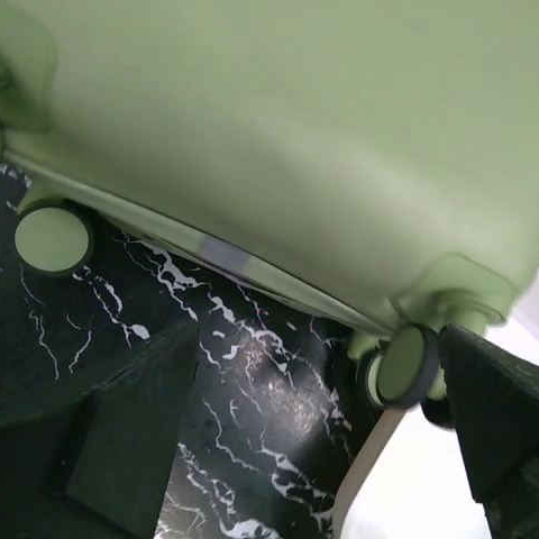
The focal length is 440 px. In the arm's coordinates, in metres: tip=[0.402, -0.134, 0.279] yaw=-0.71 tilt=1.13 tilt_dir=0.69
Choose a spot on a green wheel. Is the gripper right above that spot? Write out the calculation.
Green wheel: pixel (53, 235)
Spot straight below the gripper: (214, 359)
Offset right in the picture ~ -0.130 m
Offset up in the picture ~ 0.084 m
Picture right, in the arm's axes = (cos(yaw), sin(yaw)) = (cos(-0.71), sin(-0.71)) = (0.758, -0.652)
Picture up, in the arm's axes = (-sin(yaw), cos(yaw)) = (0.652, 0.758)
Move = offset right * picture right + offset up * picture up = -0.130 * (0.758, -0.652) + 0.084 * (0.652, 0.758) = (-0.044, 0.148) m
New position = tip + move = (0.402, -0.134) + (-0.044, 0.148) = (0.358, 0.014) m
Length of the move = sqrt((-0.044)**2 + 0.148**2) = 0.154 m
Lined up (within 0.02 m)? 0.154 >= 0.02, so no
